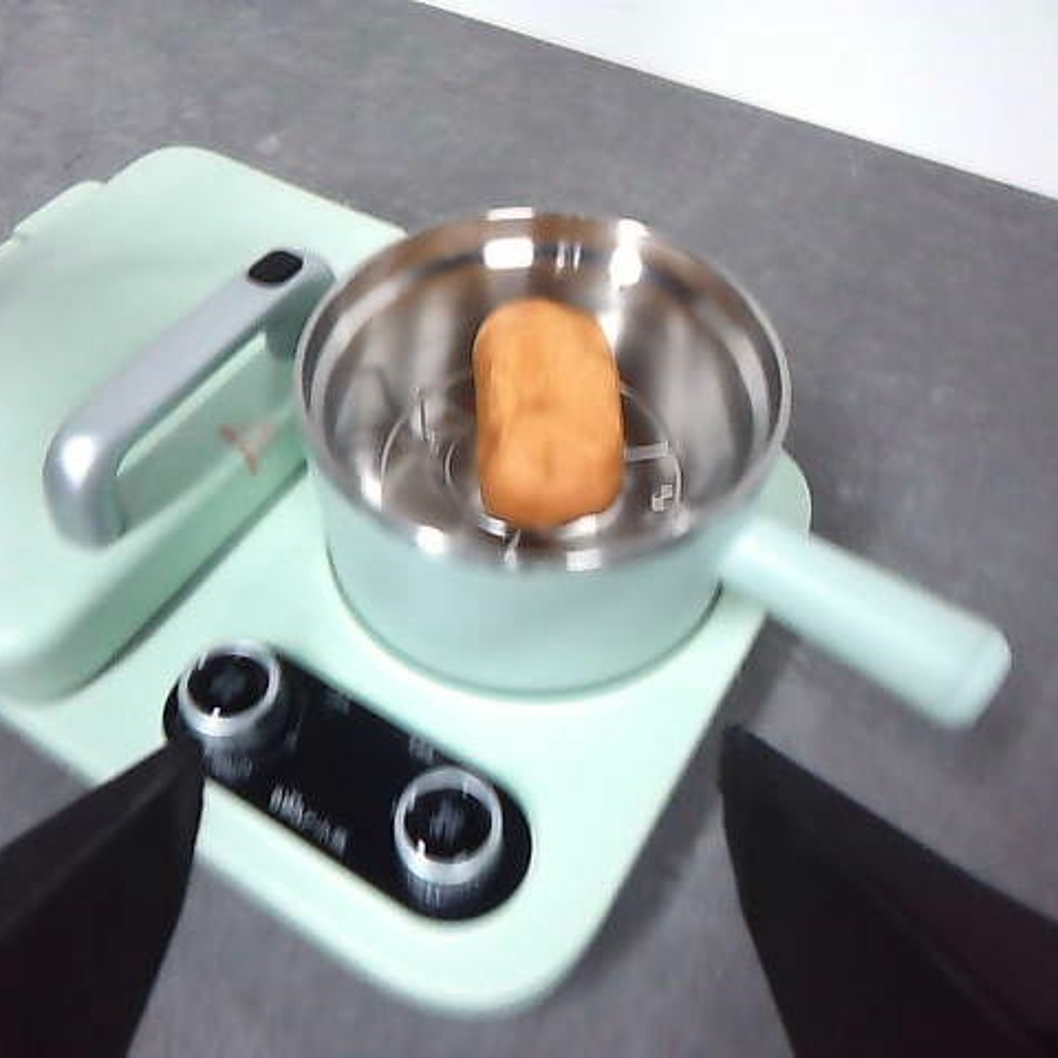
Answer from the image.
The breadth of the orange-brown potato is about five centimetres.
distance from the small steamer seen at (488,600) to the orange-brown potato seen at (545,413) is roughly six centimetres
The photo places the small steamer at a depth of twenty-nine centimetres.
